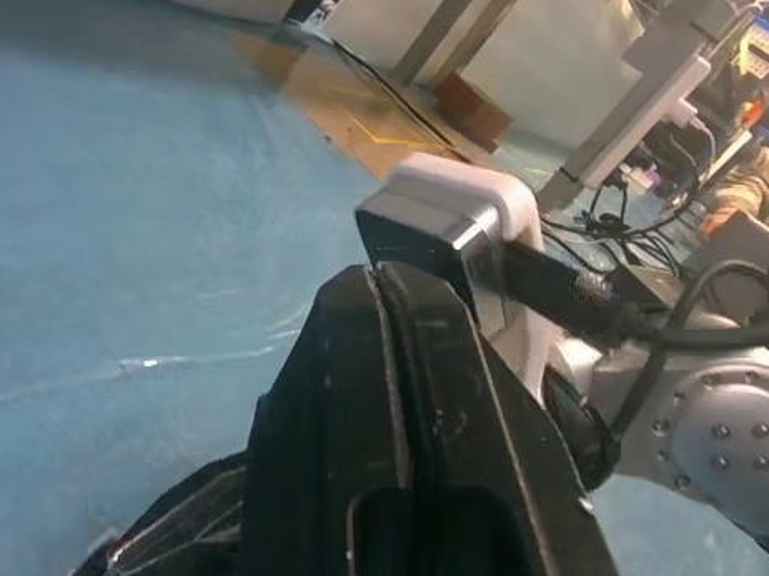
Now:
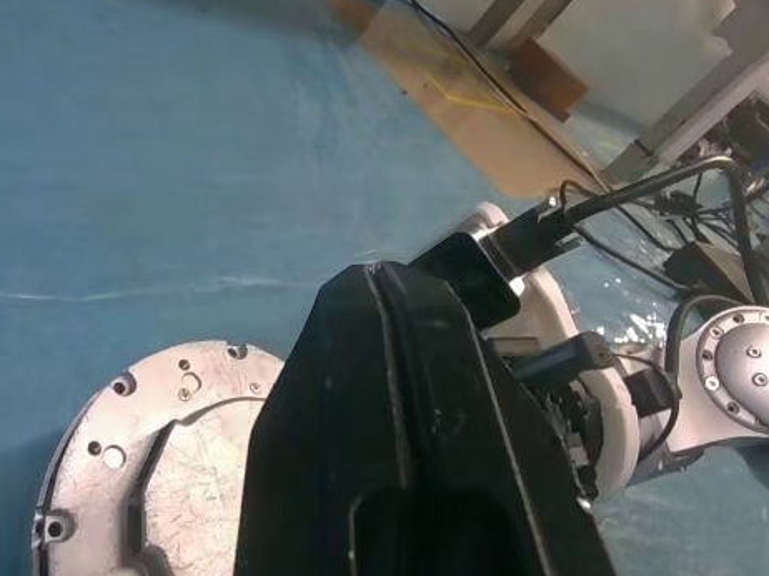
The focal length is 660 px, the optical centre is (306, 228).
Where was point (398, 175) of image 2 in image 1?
[322, 225]
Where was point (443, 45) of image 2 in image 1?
[368, 85]
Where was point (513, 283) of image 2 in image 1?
hidden
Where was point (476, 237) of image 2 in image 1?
moved
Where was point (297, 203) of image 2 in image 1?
[210, 268]
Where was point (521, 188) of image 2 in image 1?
hidden
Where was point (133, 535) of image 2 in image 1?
out of view
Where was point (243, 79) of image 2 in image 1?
[152, 137]
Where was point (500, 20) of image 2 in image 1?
[422, 58]
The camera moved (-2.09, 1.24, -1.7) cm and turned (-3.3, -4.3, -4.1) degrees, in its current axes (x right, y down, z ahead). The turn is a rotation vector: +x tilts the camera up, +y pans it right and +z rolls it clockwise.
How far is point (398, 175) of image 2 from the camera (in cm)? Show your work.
Match in image 1: (322, 225)
Lens distortion: small
With the camera's turn undone = (322, 225) rotated by (3.3, 4.3, 4.1) degrees = (373, 190)
Parallax in x = 373 − 398 = -25 px
Pixels from centre = 373 − 306 = 67 px
Depth = (focal length × move right − pixels from centre × move ahead) / parallax = (660 × (-2.09) − 67 × (-1.7)) / (-25) = (-1379.4 − (-113.9)) / (-25) = -1265.5 / (-25) = 50.6 cm
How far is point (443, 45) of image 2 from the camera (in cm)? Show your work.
Match in image 1: (368, 85)
Lens distortion: small
With the camera's turn undone = (368, 85) rotated by (3.3, 4.3, 4.1) degrees = (431, 50)
Parallax in x = 431 − 443 = -12 px
Pixels from centre = 431 − 306 = 125 px
Depth = (focal length × move right − pixels from centre × move ahead) / parallax = (660 × (-2.09) − 125 × (-1.7)) / (-12) = (-1379.4 − (-212.5)) / (-12) = -1166.9 / (-12) = 97.2 cm
